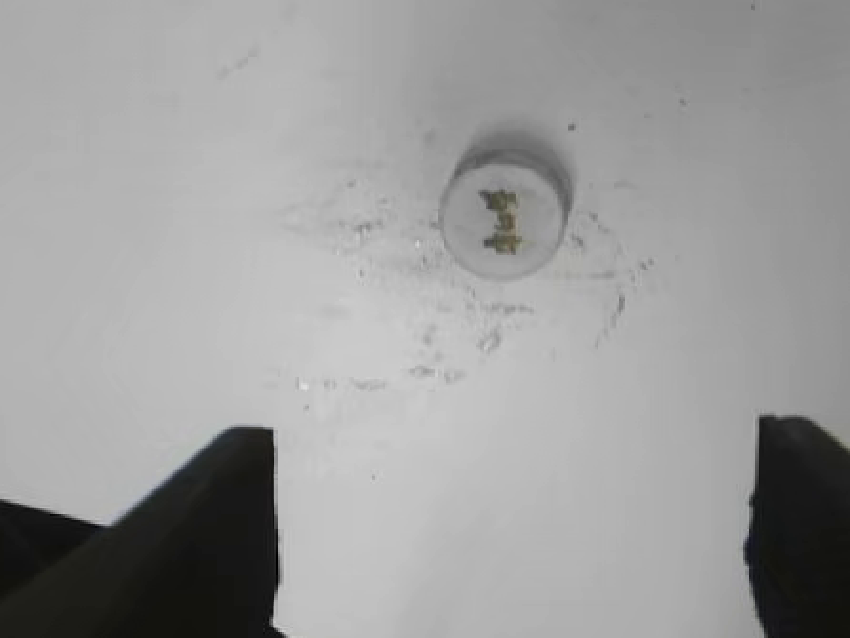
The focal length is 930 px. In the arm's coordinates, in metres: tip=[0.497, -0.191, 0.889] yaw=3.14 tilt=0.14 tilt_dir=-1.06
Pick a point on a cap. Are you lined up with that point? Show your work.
Cap: pixel (505, 210)
Spot straight below the gripper: (538, 282)
Gap right in the picture ≈ -0.007 m
Gap up in the picture ≈ 0.016 m
Picture right, in the arm's axes = (cos(yaw), sin(yaw)) = (cos(3.14), sin(3.14)) = (-1.000, 0.002)
Picture up, in the arm's axes = (-sin(yaw), cos(yaw)) = (-0.002, -1.000)
Move = gap right × picture right + gap up × picture up = -0.007 × (-1.000, 0.002) + 0.016 × (-0.002, -1.000) = (0.007, -0.016) m
Target = tip + move = (0.497, -0.191) + (0.007, -0.016) = (0.504, -0.207) m
Length of the move = √(0.007² + (-0.016)²) = 0.017 m
Lined up (within 0.02 m)? 0.017 < 0.02, so yes
